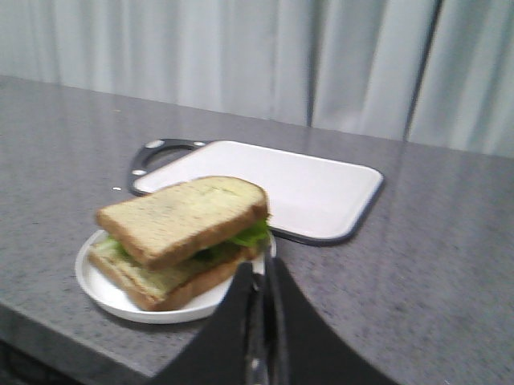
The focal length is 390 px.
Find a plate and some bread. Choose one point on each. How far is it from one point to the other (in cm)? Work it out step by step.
Plate: pixel (111, 298), depth ≈ 34.2 cm
Bread: pixel (163, 226), depth ≈ 33.3 cm
Offset across the image ≈ 7.8 cm
Depth offset = 34.2 - 33.3 = 0.9 cm
Straight-line distance = √(offset across the image² + depth offset²) = √(7.8² + 0.9²) = 7.9 cm
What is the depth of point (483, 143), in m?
0.708
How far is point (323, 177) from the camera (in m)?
0.579
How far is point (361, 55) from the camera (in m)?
0.750
